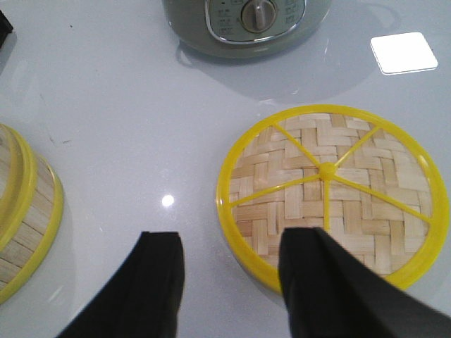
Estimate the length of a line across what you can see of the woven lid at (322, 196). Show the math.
Real span ~ 21.4 cm
Endpoints: (217, 199), (445, 194)
Span in pixels = sqrt((445 - 217)**2 + (199 - 194)**2) = 228 px
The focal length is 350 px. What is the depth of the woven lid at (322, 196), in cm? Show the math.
Distance = focal length * real span / span in pixels = 350 * 21.4 / 228 = 32.9 cm
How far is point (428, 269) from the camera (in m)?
0.292
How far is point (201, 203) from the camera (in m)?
0.376
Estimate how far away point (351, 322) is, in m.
0.073
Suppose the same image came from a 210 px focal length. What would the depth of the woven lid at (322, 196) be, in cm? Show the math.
Distance = focal length * real span / span in pixels = 210 * 21.4 / 228 = 19.7 cm
